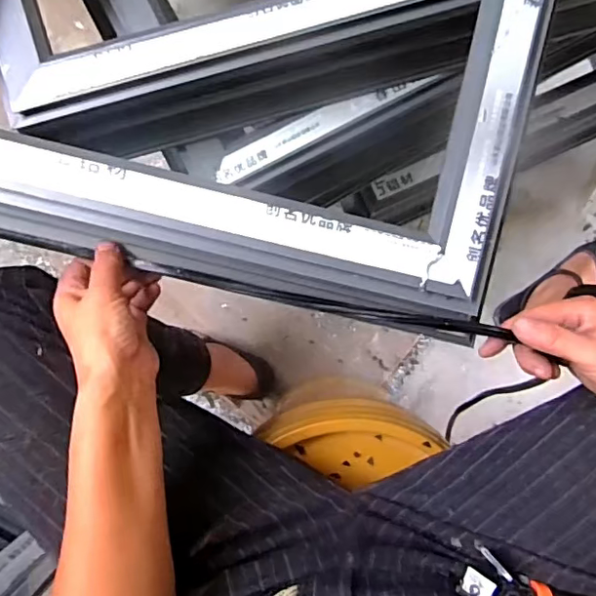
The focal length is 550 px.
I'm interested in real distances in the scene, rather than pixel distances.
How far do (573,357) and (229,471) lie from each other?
0.299 metres

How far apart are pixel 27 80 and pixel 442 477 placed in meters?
0.487

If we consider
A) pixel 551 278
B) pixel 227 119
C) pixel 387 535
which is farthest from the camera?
pixel 551 278

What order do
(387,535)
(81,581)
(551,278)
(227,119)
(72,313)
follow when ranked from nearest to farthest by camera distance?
(81,581) < (72,313) < (387,535) < (227,119) < (551,278)

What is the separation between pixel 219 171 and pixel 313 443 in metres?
0.287

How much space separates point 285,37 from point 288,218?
19.2 cm

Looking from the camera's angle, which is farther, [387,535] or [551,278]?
[551,278]

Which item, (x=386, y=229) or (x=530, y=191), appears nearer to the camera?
(x=386, y=229)

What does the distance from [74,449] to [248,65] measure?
1.129ft

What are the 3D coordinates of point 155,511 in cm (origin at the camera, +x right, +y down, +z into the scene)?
(-10.2, 15.5, 39.3)

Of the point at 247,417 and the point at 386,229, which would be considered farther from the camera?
the point at 247,417

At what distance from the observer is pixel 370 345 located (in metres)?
0.891

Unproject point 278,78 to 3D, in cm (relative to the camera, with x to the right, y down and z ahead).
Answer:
(-1.6, -19.8, 52.1)

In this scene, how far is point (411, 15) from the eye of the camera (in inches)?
18.94

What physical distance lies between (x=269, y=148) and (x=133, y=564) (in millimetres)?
377

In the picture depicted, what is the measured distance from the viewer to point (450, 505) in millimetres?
470

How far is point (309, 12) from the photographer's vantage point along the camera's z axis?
473 mm

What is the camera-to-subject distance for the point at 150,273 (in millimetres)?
466

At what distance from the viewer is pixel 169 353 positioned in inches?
27.13

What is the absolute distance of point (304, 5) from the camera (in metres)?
0.470

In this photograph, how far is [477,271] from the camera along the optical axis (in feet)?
1.241

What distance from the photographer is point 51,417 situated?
0.455 m

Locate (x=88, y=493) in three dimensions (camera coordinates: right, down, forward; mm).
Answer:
(-142, 134, 376)
